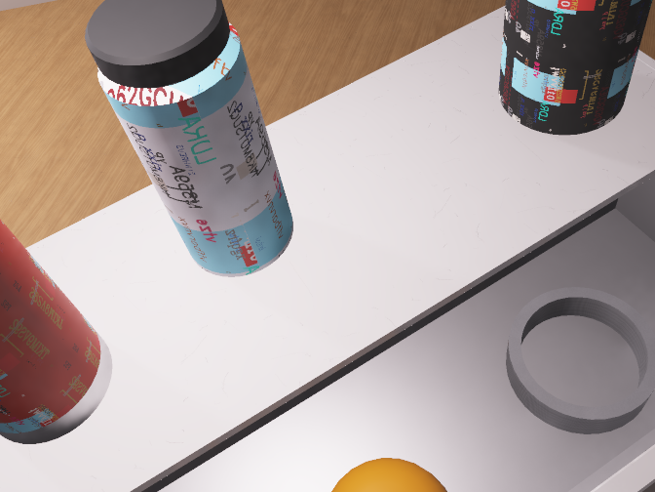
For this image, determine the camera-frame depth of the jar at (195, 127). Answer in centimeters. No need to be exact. 28 cm
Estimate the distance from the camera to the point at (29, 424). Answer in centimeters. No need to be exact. 32 cm
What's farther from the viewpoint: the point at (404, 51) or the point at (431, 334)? the point at (404, 51)
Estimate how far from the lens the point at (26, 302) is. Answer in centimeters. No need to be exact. 28 cm
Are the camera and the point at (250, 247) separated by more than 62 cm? no
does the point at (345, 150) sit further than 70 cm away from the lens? no
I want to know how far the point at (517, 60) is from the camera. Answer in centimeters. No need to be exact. 38 cm
